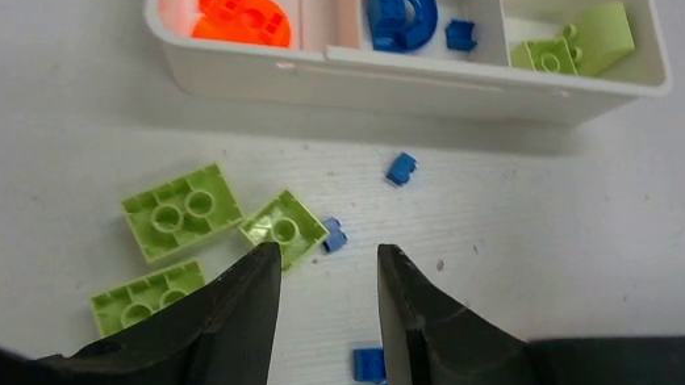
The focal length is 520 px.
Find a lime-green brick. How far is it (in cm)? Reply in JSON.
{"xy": [178, 214], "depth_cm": 23.5}
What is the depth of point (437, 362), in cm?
6.5
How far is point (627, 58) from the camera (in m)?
0.31
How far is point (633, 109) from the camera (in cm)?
35.7
